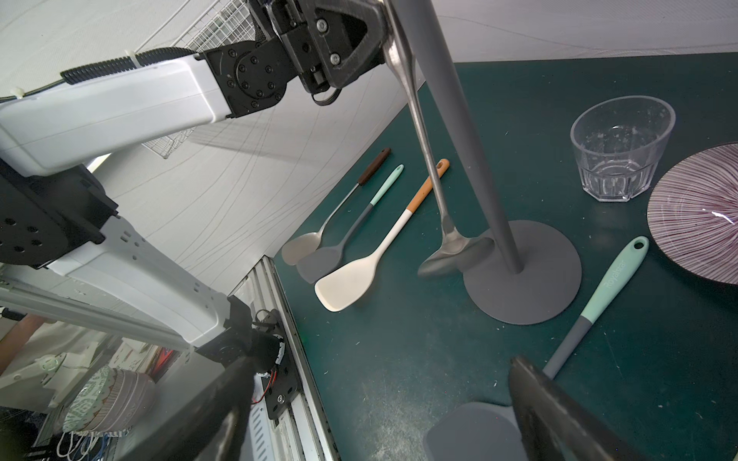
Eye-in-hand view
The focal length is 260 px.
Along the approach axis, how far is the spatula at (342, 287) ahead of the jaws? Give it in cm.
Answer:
Looks like 31.4 cm.
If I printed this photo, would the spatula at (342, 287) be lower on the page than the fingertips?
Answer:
No.
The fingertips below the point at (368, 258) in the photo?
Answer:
Yes.
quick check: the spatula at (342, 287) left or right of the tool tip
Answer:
Left for the spatula at (342, 287).
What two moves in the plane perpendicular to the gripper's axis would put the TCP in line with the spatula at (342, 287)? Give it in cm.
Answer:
It's 6.9 cm left and 21.8 cm down.
